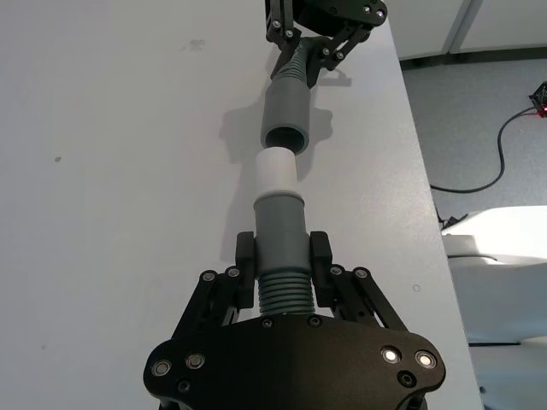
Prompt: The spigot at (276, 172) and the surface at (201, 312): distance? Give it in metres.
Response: I get 0.080 m.

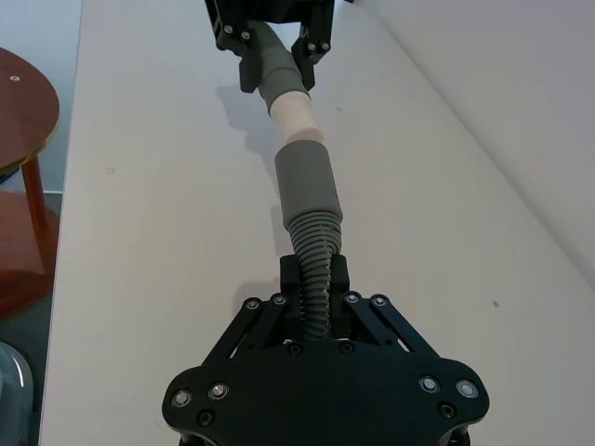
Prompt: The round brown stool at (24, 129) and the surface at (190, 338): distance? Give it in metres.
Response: I get 0.693 m.

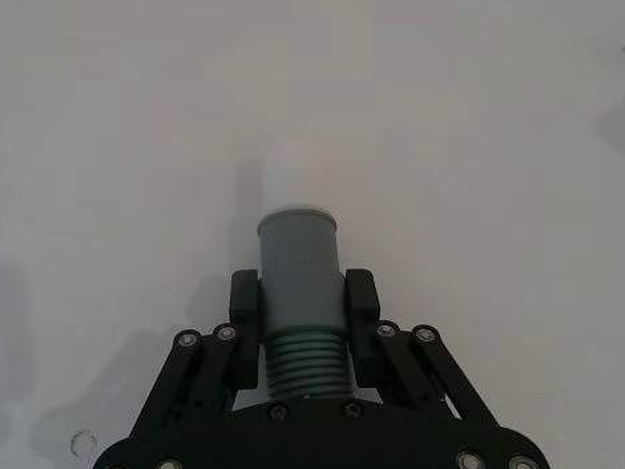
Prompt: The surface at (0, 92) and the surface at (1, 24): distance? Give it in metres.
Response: I get 0.046 m.

